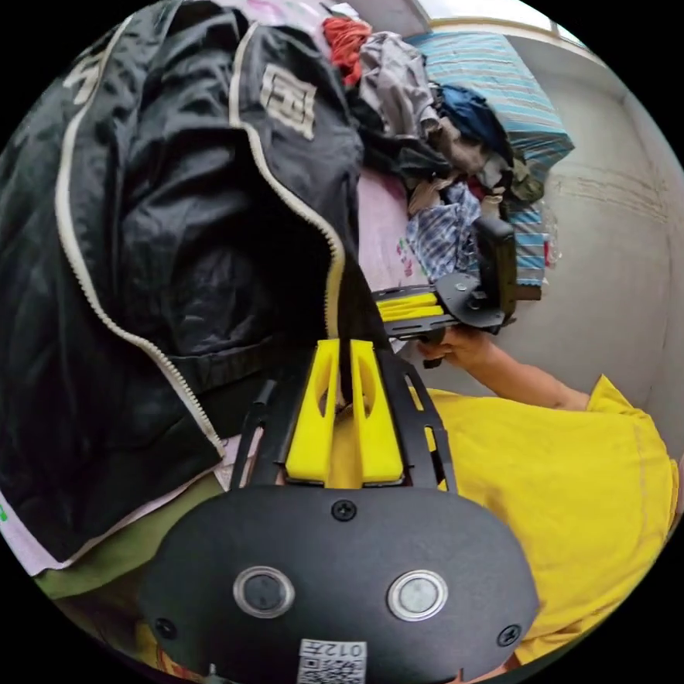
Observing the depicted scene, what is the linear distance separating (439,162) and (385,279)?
41.0 cm

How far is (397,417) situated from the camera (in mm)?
78

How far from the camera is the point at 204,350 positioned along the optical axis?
0.153 metres

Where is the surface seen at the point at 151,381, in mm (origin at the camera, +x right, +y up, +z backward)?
(-139, -28, -120)

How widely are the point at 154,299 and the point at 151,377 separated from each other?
5.6 centimetres

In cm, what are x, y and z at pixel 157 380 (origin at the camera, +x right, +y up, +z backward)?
(-13.6, -2.7, -12.4)

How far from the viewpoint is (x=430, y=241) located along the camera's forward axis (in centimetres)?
69.5

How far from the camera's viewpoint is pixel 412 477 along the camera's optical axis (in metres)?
0.058

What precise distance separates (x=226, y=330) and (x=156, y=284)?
0.223ft

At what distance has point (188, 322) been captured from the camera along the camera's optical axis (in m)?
0.141

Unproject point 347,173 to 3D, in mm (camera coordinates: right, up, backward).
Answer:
(8, 236, -253)

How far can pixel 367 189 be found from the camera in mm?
399

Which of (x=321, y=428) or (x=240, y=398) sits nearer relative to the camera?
(x=321, y=428)

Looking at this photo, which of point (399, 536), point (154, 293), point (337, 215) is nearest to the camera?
point (399, 536)

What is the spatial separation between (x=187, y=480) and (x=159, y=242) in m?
0.200

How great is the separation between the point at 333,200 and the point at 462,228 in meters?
0.678

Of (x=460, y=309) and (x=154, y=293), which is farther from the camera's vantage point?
(x=460, y=309)

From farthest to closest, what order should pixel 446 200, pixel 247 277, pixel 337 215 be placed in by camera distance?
pixel 446 200, pixel 337 215, pixel 247 277

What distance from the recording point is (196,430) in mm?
148

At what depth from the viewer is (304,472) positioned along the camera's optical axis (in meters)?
0.060

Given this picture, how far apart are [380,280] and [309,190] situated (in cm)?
25.1

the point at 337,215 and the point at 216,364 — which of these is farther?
the point at 337,215

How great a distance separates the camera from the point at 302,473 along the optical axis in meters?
0.060
